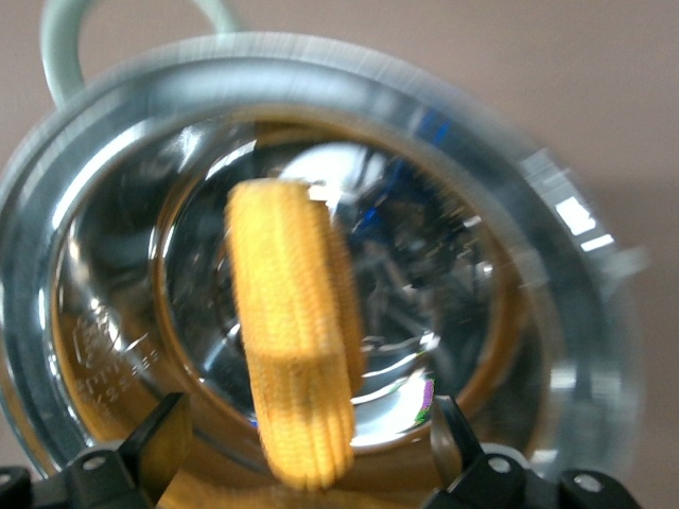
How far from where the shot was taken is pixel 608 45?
213 mm

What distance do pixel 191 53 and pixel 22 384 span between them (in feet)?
0.545

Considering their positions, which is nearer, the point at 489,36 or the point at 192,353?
the point at 489,36

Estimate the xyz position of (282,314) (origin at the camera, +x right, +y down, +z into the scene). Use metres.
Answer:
(-0.023, 0.023, 0.162)

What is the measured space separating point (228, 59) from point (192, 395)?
0.189 meters

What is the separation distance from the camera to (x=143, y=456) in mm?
114

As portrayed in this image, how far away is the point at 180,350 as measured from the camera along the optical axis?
24.5 cm

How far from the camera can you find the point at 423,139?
5.73 inches

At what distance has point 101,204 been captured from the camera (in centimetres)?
18.4

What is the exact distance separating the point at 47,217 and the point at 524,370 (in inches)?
9.05

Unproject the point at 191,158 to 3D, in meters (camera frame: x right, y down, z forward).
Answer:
(-0.073, -0.047, 0.197)

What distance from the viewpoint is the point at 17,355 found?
184mm

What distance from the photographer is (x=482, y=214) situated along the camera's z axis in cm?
15.3

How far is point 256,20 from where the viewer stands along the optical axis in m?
0.240

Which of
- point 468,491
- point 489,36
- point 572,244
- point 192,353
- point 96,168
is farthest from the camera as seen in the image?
point 192,353

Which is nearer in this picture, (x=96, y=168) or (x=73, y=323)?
(x=96, y=168)

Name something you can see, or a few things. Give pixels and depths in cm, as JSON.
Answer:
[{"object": "corn", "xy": [291, 338], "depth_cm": 16.3}]

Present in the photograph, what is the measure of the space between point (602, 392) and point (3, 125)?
391mm
